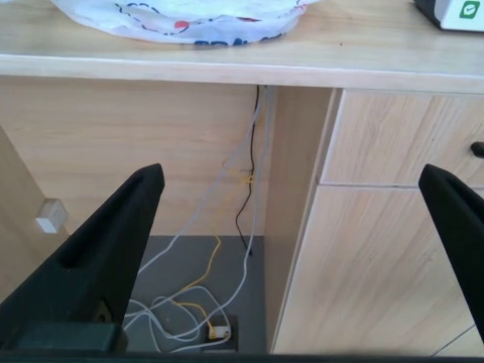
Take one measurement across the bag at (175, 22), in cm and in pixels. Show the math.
True size: about 20.5 cm
Opposite edges: (79, 22), (296, 22)
Apparent size = 296 - 79 = 217 px
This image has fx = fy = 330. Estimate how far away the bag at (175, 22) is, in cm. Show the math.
Distance from the camera = focal length * true size / apparent size = 330 * 20.5 / 217 = 31.2 cm
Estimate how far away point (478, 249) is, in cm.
9.4
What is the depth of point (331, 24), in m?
0.346
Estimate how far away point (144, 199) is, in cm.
10.9
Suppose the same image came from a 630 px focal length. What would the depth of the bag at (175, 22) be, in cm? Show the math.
Distance from the camera = focal length * true size / apparent size = 630 * 20.5 / 217 = 59.5 cm
